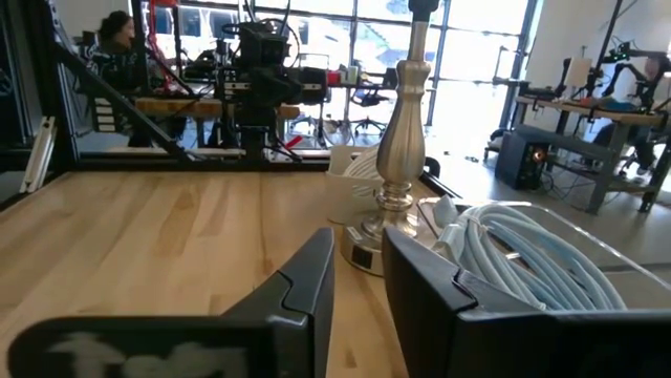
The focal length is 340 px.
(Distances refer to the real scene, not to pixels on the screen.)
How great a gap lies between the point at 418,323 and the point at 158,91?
2010 mm

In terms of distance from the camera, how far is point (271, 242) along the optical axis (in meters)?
0.47

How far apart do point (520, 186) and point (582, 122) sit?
0.84 m

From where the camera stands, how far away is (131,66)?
184.7 centimetres

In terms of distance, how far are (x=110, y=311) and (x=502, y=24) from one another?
5.00 meters

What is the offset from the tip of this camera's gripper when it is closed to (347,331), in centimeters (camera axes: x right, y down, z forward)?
(0.3, 11.8, 21.8)

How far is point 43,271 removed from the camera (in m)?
0.38

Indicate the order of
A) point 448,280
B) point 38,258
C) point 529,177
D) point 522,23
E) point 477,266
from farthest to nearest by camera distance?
point 522,23 > point 529,177 > point 38,258 > point 477,266 > point 448,280

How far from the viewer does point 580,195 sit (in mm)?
3038

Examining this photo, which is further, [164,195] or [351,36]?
[351,36]

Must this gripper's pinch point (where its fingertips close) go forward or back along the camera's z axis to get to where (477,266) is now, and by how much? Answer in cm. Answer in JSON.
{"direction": "forward", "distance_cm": 14.8}

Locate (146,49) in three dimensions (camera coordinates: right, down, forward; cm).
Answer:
(-99.0, -72.8, 179.7)

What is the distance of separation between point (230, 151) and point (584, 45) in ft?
14.57

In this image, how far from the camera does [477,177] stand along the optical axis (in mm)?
3407

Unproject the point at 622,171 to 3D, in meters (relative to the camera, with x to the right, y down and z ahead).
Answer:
(2.464, -0.138, 2.894)

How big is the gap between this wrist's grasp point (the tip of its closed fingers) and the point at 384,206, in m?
0.33

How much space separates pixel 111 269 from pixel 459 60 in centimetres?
470.6

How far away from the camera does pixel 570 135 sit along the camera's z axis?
297.4 cm

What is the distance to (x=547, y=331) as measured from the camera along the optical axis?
1.63 inches

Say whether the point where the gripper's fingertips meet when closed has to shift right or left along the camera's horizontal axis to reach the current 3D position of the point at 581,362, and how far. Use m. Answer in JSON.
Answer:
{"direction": "right", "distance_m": 0.017}

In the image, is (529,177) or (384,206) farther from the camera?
(529,177)

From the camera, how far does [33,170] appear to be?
1.922 feet

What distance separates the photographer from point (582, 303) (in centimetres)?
26.0

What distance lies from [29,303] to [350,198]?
0.39m

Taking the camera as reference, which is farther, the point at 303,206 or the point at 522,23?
the point at 522,23

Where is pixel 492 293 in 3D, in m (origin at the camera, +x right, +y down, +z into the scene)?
(0.031, 0.021, 0.067)

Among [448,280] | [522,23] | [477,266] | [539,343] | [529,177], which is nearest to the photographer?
[539,343]
